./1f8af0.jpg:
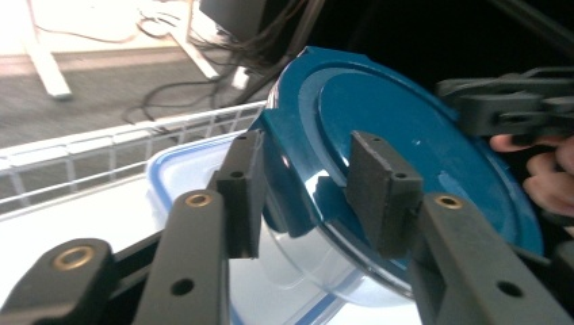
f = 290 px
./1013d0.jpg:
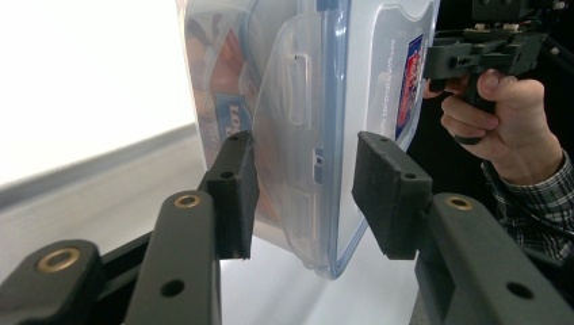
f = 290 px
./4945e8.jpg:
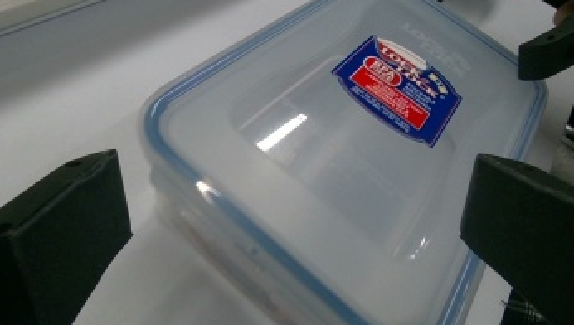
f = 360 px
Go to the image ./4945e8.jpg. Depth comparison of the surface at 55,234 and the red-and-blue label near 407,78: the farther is the red-and-blue label near 407,78.
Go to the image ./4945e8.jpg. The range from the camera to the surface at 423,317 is 0.4 feet.
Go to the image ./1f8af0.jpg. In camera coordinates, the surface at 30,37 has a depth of 4.3 feet.
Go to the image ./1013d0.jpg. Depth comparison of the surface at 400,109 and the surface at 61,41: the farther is the surface at 61,41.
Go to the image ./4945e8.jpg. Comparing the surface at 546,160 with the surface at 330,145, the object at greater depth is the surface at 546,160.
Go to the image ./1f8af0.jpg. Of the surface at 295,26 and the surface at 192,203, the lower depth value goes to the surface at 192,203.
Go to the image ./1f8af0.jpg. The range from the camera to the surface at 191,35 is 6.3 feet.
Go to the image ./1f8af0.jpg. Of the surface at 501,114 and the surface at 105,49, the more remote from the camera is the surface at 105,49.
